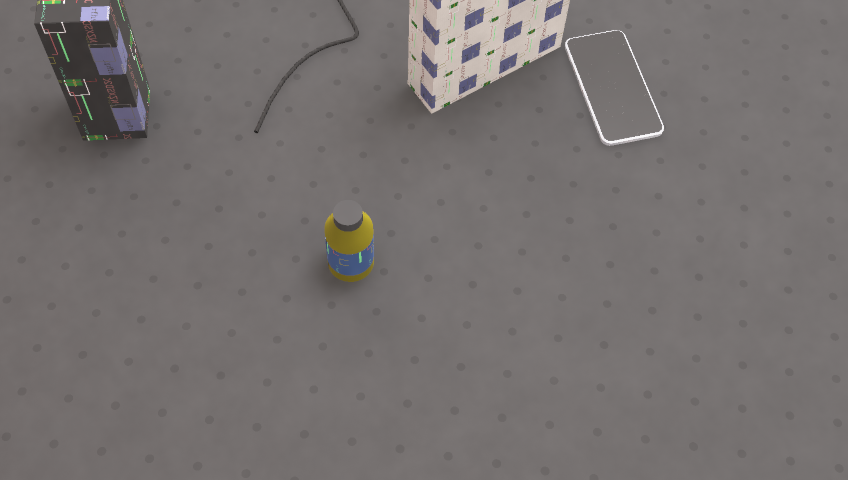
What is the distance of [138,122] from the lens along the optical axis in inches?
50.02

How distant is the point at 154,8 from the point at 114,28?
25.8 centimetres

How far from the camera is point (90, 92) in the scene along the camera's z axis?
3.992ft

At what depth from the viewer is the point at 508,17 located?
1.257m

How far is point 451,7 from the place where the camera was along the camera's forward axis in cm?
117.7

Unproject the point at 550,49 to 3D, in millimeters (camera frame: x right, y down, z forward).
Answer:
(154, -232, 1370)

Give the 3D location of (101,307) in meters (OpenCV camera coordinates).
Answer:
(-0.342, 0.072, 1.192)

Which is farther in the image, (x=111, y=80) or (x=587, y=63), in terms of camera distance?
(x=587, y=63)

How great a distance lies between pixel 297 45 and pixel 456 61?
22.0 cm

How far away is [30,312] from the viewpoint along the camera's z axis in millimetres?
1187

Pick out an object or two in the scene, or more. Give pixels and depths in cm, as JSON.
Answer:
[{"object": "bottle", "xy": [349, 242], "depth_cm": 114.7}]

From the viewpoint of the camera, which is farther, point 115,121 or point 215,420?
point 115,121

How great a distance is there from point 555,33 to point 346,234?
395 mm

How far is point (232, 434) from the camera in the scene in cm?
112.7

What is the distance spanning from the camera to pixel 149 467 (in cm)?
110.8

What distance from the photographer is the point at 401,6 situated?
140.5cm

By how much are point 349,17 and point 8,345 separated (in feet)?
1.831

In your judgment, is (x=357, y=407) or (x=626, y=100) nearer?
(x=357, y=407)
